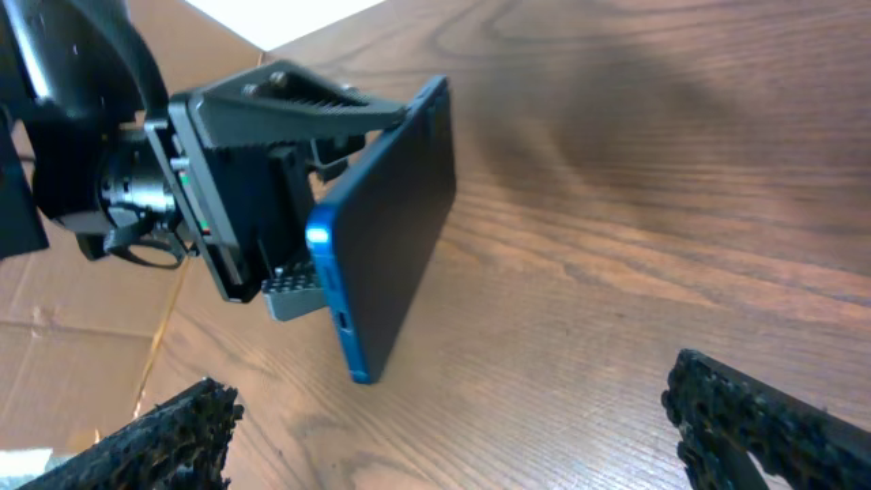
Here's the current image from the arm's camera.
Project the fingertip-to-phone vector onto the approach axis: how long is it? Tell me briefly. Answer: 7 centimetres.
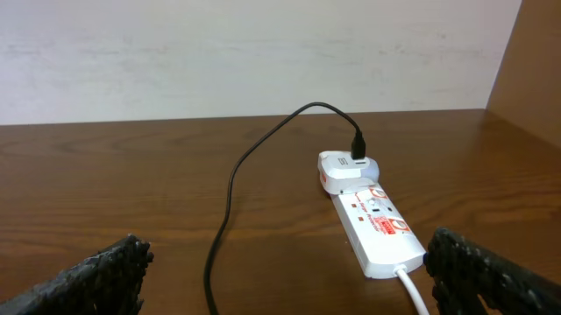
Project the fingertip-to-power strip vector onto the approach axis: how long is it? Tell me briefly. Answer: 14 centimetres.
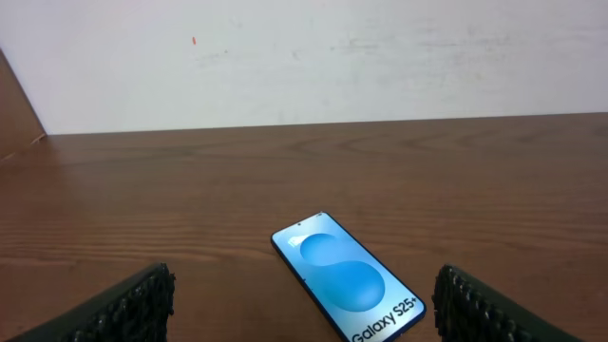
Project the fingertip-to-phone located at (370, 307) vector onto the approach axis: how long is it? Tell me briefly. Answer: 11 centimetres.
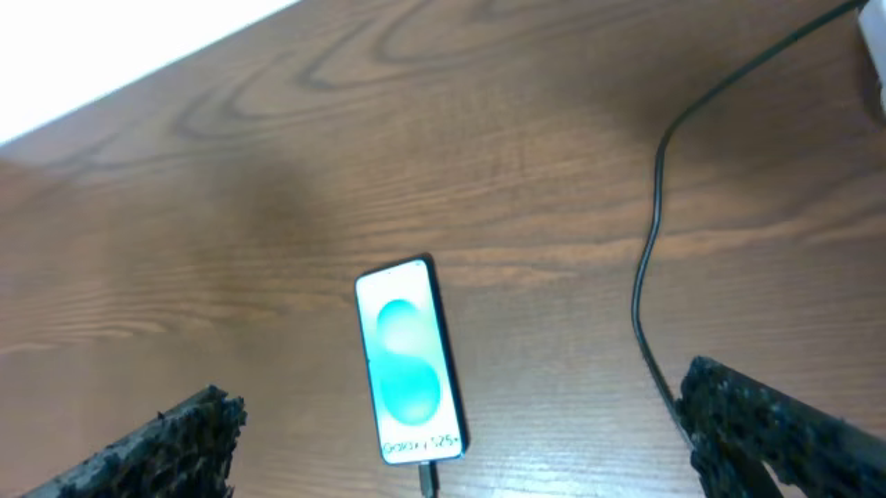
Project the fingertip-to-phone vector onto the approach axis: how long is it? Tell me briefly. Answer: 21 centimetres.
